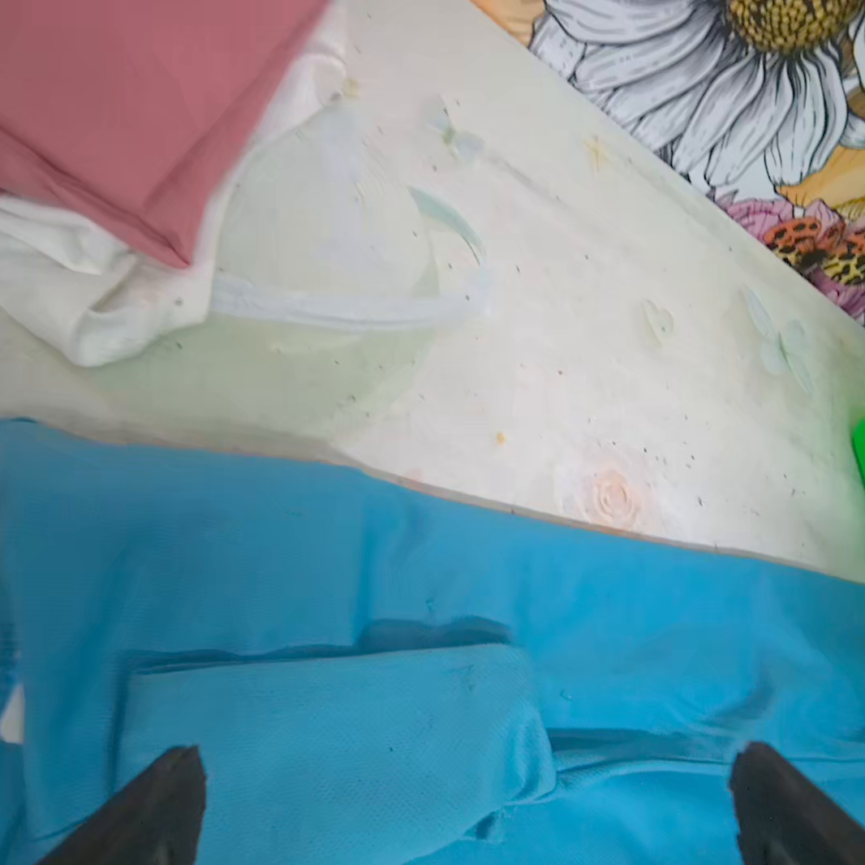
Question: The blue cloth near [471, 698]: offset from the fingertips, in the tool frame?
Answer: Left 0.1 centimetres; down 8.1 centimetres; forward 8.9 centimetres

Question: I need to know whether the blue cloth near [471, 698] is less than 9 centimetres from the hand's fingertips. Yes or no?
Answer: No

